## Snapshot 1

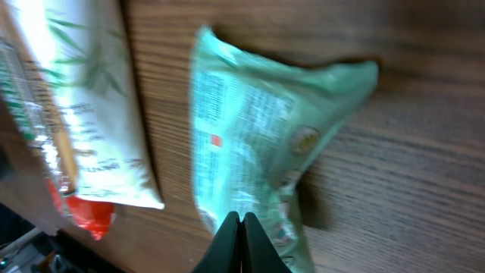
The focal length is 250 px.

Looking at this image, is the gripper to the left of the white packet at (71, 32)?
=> no
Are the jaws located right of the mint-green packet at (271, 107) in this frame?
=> no
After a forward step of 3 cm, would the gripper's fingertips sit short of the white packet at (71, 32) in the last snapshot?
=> yes
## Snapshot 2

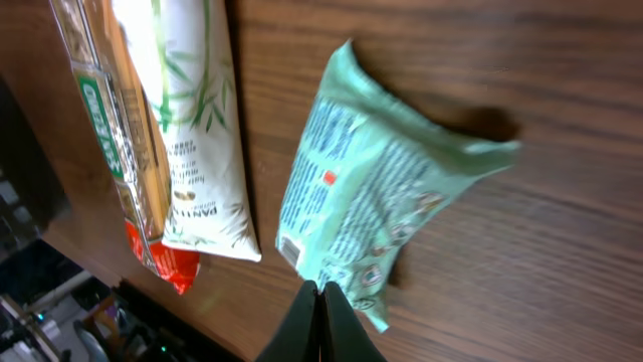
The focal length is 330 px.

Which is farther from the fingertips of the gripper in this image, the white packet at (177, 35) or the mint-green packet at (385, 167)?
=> the white packet
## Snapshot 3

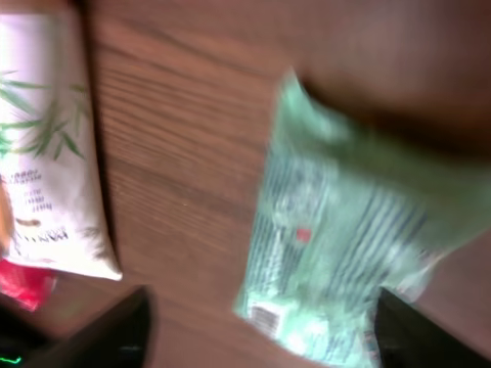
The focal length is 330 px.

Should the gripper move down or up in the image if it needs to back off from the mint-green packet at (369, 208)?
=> down
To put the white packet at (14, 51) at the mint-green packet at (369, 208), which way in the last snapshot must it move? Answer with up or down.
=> down
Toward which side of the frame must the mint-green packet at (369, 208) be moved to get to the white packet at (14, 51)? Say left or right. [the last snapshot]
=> left
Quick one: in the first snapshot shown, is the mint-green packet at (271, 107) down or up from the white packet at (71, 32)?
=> down
